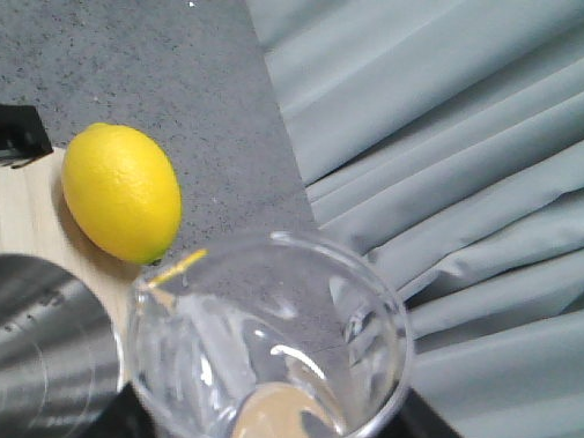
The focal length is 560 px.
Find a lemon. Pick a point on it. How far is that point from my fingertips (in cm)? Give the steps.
Where the fingertips would meet: pixel (272, 418), depth: about 11.7 cm
Lemon: pixel (119, 184), depth: about 30.9 cm
Ahead = object depth - fingertip depth = 30.9 - 11.7 = 19.2 cm
Right of the fingertips: about -8.2 cm
Down from the fingertips: about -7.6 cm
Total distance = sqrt(ahead^2 + right^2 + down^2) = sqrt(19.2^2 + (-8.2)^2 + (-7.6)^2) = 22.2 cm
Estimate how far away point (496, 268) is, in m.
0.553
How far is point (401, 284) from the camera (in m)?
0.606
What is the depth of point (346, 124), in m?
0.669
